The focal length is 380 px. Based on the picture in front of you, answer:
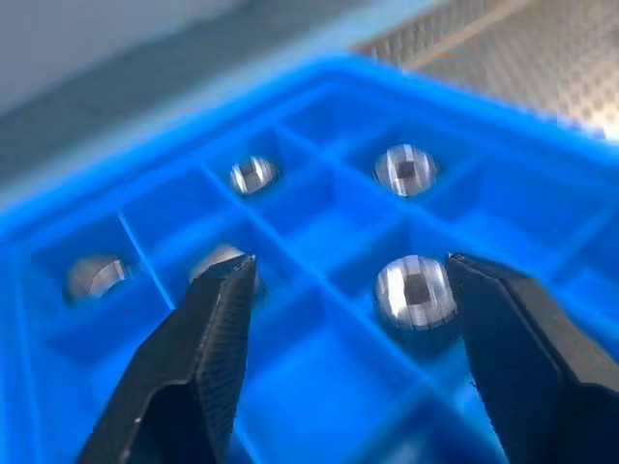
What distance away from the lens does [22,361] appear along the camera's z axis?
0.131 metres

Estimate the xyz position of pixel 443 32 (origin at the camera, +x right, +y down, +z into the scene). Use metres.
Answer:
(0.129, -0.197, 0.358)

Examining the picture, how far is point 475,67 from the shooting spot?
1.087ft

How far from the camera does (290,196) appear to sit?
19.4 cm

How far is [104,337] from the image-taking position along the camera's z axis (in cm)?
16.3

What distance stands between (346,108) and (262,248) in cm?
11.1

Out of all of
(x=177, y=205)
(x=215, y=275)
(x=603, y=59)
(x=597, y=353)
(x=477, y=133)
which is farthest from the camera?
(x=603, y=59)

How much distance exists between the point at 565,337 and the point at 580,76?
1.029 feet

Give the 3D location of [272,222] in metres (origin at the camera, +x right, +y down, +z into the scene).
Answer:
(-0.019, -0.007, 0.193)

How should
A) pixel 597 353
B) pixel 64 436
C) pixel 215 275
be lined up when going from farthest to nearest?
pixel 64 436, pixel 215 275, pixel 597 353

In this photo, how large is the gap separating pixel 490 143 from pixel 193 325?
0.153 meters

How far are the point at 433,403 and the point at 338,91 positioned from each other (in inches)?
7.35

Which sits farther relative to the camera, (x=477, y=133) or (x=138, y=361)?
(x=477, y=133)

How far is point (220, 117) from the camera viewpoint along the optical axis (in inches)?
8.38

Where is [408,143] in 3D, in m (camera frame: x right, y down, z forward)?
(0.054, -0.051, 0.207)

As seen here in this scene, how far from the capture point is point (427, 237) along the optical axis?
0.158 m

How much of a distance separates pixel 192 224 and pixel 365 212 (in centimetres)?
9.6

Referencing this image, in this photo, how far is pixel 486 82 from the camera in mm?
309

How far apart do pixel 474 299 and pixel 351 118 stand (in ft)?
0.562

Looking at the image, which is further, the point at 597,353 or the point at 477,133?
the point at 477,133

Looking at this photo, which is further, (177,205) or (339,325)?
(177,205)

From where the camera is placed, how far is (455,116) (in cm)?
17.7

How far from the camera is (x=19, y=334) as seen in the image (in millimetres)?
140
